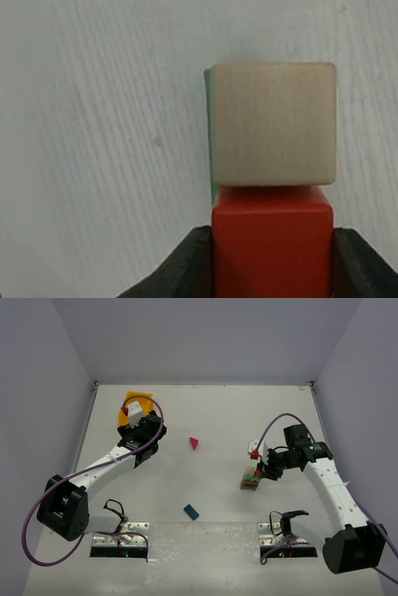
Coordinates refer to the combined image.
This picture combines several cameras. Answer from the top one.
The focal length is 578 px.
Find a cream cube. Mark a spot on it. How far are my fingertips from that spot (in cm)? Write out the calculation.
Where the fingertips would meet: pixel (276, 227), depth ≈ 14.9 cm
Cream cube: pixel (271, 123), depth ≈ 13.9 cm
Forward = object depth - fingertip depth = 13.9 - 14.9 = -1.0 cm
Right of the fingertips ≈ -0.1 cm
Down from the fingertips ≈ -2.6 cm
Total distance = sqrt(forward^2 + right^2 + down^2) = sqrt((-1.0)^2 + (-0.1)^2 + (-2.6)^2) = 2.8 cm
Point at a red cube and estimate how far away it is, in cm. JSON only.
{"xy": [271, 253], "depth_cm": 13.2}
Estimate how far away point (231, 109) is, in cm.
13.9
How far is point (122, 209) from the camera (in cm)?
28.6
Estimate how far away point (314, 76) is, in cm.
14.1
